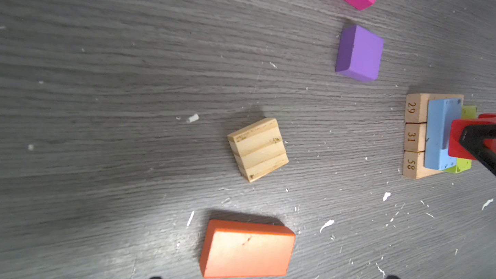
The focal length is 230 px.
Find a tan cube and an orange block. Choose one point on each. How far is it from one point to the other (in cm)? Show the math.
Tan cube: pixel (258, 149), depth ≈ 14.2 cm
Orange block: pixel (246, 249), depth ≈ 14.9 cm
Offset across the image ≈ 6.1 cm
Depth offset = 14.9 - 14.2 = 0.7 cm
Straight-line distance = √(offset across the image² + depth offset²) = √(6.1² + 0.7²) = 6.1 cm
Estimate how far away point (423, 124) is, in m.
0.21
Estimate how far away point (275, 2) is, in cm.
14.8
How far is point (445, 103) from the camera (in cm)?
20.2
